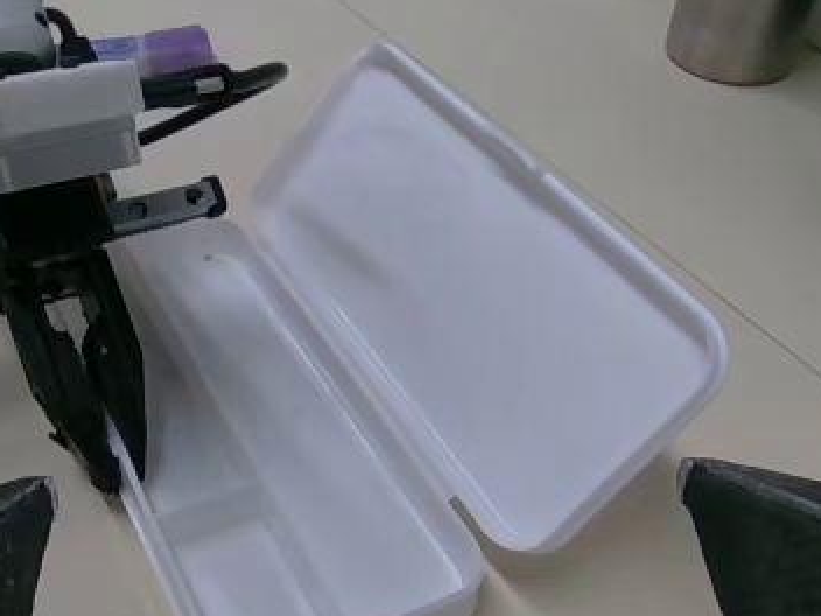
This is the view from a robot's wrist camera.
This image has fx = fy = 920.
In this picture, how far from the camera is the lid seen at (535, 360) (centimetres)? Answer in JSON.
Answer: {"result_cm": 27.8}
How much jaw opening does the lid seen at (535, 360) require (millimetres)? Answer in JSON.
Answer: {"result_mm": 96}
